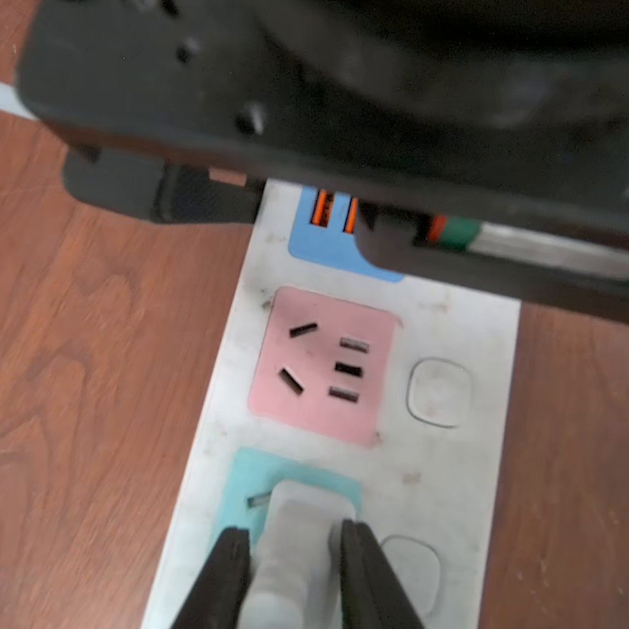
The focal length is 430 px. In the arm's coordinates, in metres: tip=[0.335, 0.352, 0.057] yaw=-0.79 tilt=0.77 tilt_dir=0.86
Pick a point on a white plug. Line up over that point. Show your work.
White plug: pixel (291, 595)
Where the gripper would land: (305, 556)
Error right in the image ~ -0.001 m
Error up in the image ~ -0.001 m
Image right, in the arm's axes = (cos(yaw), sin(yaw)) = (cos(-0.79), sin(-0.79)) = (0.704, -0.710)
Image up, in the arm's axes = (-sin(yaw), cos(yaw)) = (0.710, 0.704)
Move = error right * image right + error up * image up = -0.001 * (0.704, -0.710) + (-0.001) * (0.710, 0.704) = (-0.001, 0.000) m
New position = tip + move = (0.335, 0.352) + (-0.001, 0.000) = (0.334, 0.352) m
Distance to move = sqrt((-0.001)**2 + 0.000**2) = 0.001 m
Lined up before the move (within 0.02 m)? 0.001 < 0.02, so yes
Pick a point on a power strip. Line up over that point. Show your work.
Power strip: pixel (424, 472)
Where the gripper would land: (305, 556)
Error right in the image ~ 0.029 m
Error up in the image ~ 0.016 m
Image right, in the arm's axes = (cos(yaw), sin(yaw)) = (cos(-0.79), sin(-0.79)) = (0.704, -0.710)
Image up, in the arm's axes = (-sin(yaw), cos(yaw)) = (0.710, 0.704)
Move = error right * image right + error up * image up = 0.029 * (0.704, -0.710) + 0.016 * (0.710, 0.704) = (0.032, -0.009) m
New position = tip + move = (0.335, 0.352) + (0.032, -0.009) = (0.367, 0.343) m
Distance to move = sqrt(0.032**2 + (-0.009)**2) = 0.033 m
Lined up before the move (within 0.02 m)? 0.033 >= 0.02, so no
